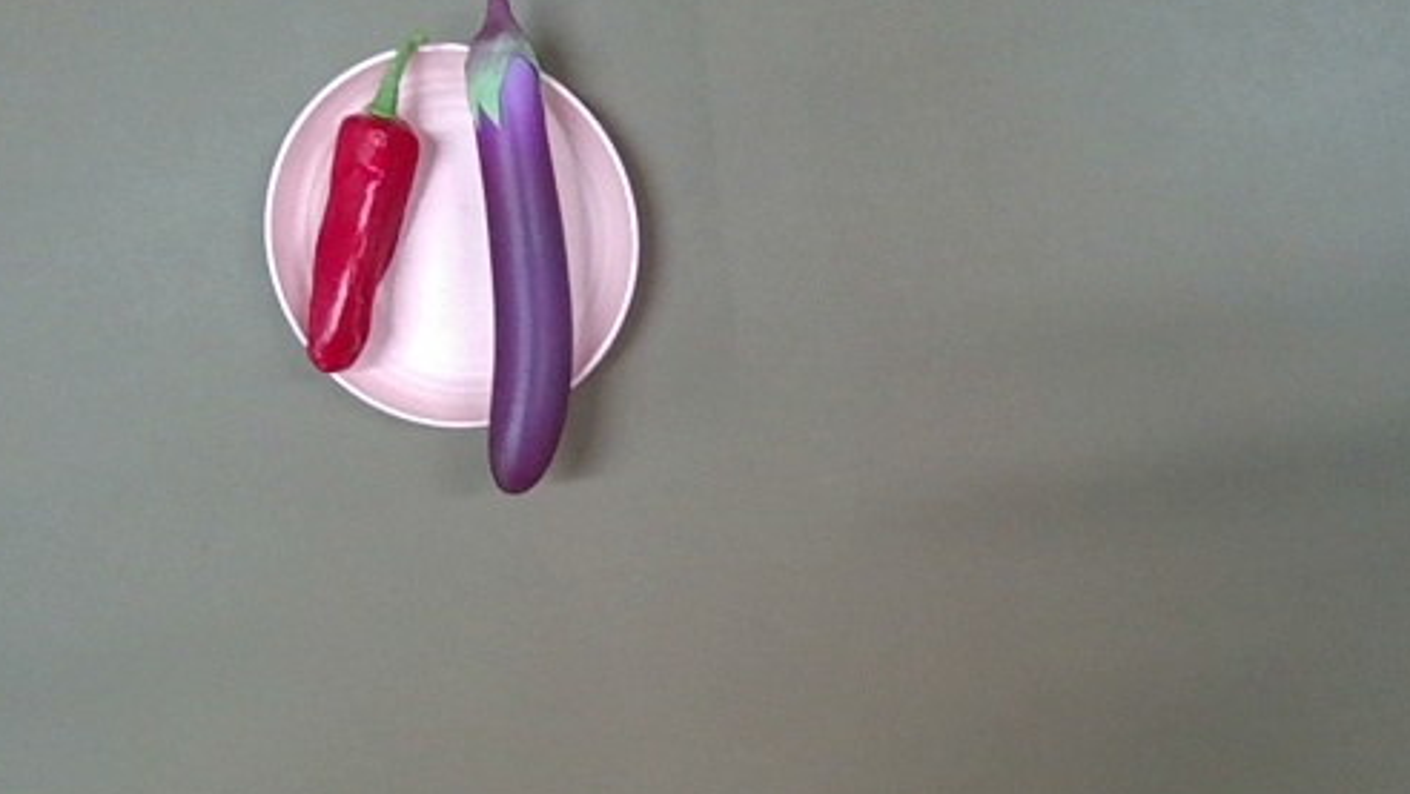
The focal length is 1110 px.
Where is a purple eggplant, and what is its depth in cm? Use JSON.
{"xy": [531, 365], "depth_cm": 55.0}
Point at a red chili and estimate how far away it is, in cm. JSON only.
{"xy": [379, 150], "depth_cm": 55.4}
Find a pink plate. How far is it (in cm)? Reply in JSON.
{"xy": [425, 371], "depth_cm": 61.2}
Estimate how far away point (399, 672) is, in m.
0.658
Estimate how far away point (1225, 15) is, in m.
0.574
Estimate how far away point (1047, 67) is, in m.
0.581
